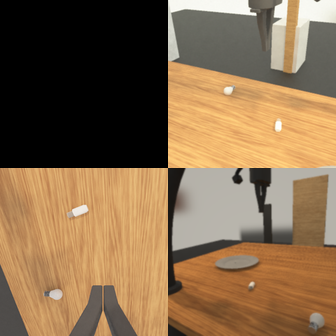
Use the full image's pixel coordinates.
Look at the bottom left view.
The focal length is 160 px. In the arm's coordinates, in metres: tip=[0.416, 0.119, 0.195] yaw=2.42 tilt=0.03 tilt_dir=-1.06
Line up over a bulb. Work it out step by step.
Bulb: pixel (54, 294)
Going straight down, the gripper lands at: (105, 217)
Offset right in the image ≈ -0.141 m
Offset up in the image ≈ -0.209 m
Image right, in the arm's axes = (cos(yaw), sin(yaw)) = (cos(2.42), sin(2.42)) = (-0.751, 0.661)
Image up, in the arm's axes = (-sin(yaw), cos(yaw)) = (-0.661, -0.751)
Move = offset right * image right + offset up * image up = -0.141 * (-0.751, 0.661) + (-0.209) * (-0.661, -0.751) = (0.244, 0.064) m
Goal = tip + move = (0.416, 0.119) + (0.244, 0.064) = (0.660, 0.183) m
Length of the move = sqrt(0.244^2 + 0.064^2) = 0.252 m
Lined up already (within 0.02 m)? 0.252 >= 0.02, so no
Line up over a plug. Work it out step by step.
Plug: pixel (78, 211)
Going straight down, the gripper lands at: (105, 217)
Offset right in the image ≈ -0.060 m
Offset up in the image ≈ 0.017 m
Image right, in the arm's axes = (cos(yaw), sin(yaw)) = (cos(2.42), sin(2.42)) = (-0.751, 0.661)
Image up, in the arm's axes = (-sin(yaw), cos(yaw)) = (-0.661, -0.751)
Move = offset right * image right + offset up * image up = -0.060 * (-0.751, 0.661) + 0.017 * (-0.661, -0.751) = (0.034, -0.052) m
Goal = tip + move = (0.416, 0.119) + (0.034, -0.052) = (0.450, 0.067) m
Length of the move = sqrt(0.034^2 + (-0.052)^2) = 0.062 m
Lined up already (within 0.02 m)? 0.062 >= 0.02, so no
